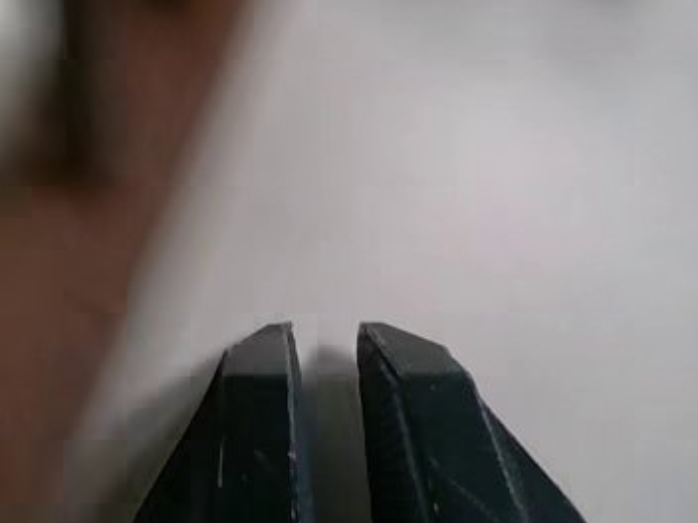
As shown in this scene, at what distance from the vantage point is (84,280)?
0.309 ft

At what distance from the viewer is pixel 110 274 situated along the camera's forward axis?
0.317ft

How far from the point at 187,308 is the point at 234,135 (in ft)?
0.103

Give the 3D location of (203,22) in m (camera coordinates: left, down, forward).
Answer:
(0.023, -0.038, 0.126)

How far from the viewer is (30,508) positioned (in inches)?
3.00

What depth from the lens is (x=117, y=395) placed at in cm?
8.8

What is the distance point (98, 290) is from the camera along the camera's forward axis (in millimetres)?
95

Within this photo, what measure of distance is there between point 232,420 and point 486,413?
0.94 inches

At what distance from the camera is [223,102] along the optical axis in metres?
0.121

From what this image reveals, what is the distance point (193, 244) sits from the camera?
4.14 inches

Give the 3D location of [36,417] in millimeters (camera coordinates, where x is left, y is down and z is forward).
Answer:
(34, 17, 82)

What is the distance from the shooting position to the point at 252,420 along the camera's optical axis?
0.237 feet

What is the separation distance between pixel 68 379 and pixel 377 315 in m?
0.041

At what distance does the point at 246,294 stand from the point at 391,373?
0.031 meters

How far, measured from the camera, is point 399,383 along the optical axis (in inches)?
3.03

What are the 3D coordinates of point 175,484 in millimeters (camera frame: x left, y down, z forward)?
(15, 20, 68)

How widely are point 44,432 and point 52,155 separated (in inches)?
1.51
